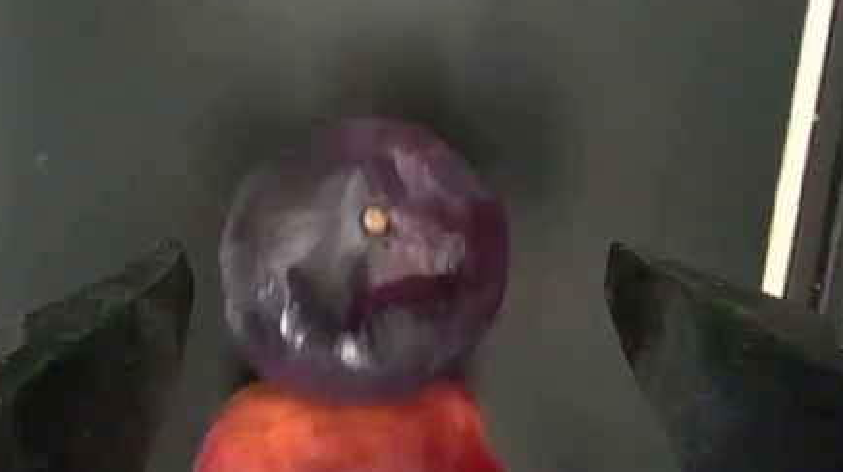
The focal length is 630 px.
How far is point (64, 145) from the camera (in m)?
0.182
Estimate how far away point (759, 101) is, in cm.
17.8
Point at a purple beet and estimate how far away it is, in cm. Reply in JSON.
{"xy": [365, 259], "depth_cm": 13.5}
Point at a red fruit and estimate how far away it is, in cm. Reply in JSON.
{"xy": [342, 451], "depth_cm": 13.6}
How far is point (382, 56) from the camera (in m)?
0.177
